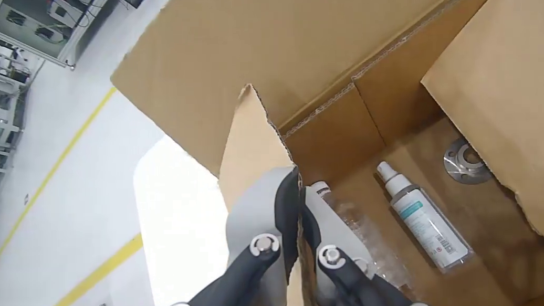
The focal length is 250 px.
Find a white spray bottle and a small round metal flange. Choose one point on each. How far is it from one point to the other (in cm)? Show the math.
White spray bottle: pixel (421, 220), depth ≈ 26.7 cm
Small round metal flange: pixel (466, 163), depth ≈ 28.2 cm
Offset across the image ≈ 8.7 cm
Depth offset = 28.2 − 26.7 = 1.5 cm
Total distance = √(offset across the image² + depth offset²) = √(8.7² + 1.5²) = 8.8 cm
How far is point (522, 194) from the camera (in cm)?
20.1
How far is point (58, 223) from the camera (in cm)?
216.6
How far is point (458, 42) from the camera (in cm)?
20.2
